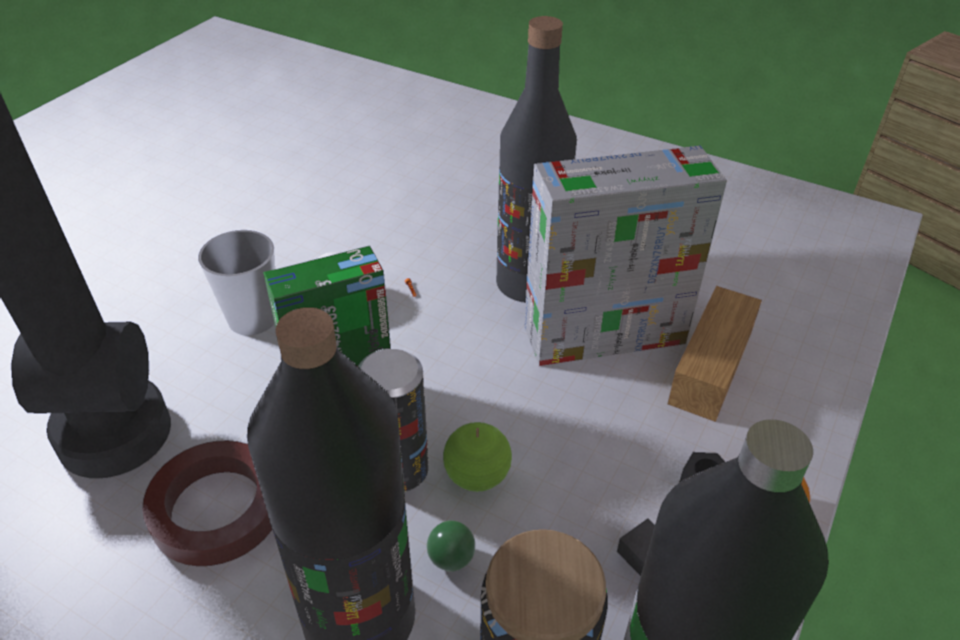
- Which is nearer in depth, the box at (618, 251) or the point at (331, 208)?
- The box at (618, 251).
- the depth at the point at (729, 285) in m?
- 0.938 metres.
- Tell me how far into the scene the cup at (240, 289) sits, measured from the camera. I need it in m.
- 0.819 metres.
- Compute the depth of the bottle at (334, 487) in camera coordinates. I need it in m.
- 0.460 metres.
- How much distance separates the camera from the block at (714, 353) in m?
- 0.793 metres.
- Which one is more distant from the lens: the point at (849, 245) or the point at (660, 187)?
- The point at (849, 245).
- Looking at this photo, what's the depth of the point at (931, 452) in m?
- 1.626 metres.
- Does the point at (301, 271) appear deeper in the image than the point at (488, 232)? (Y/N)
- N.
